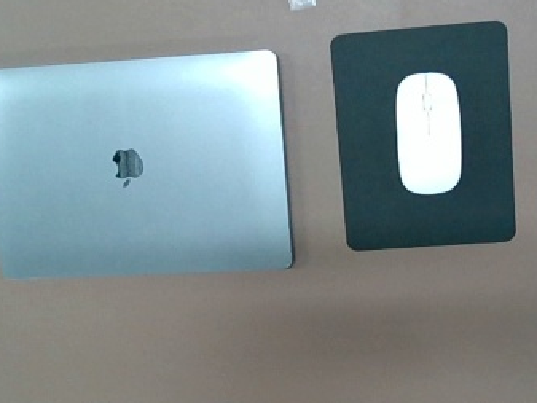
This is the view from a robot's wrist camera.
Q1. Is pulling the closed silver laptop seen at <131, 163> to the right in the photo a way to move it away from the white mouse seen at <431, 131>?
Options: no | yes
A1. no

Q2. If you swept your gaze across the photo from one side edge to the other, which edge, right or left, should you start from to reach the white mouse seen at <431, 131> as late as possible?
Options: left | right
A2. left

